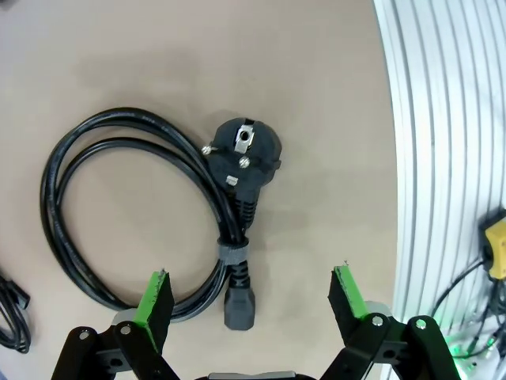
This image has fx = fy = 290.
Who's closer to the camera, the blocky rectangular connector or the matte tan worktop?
The matte tan worktop.
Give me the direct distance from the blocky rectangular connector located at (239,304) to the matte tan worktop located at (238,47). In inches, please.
6 in.
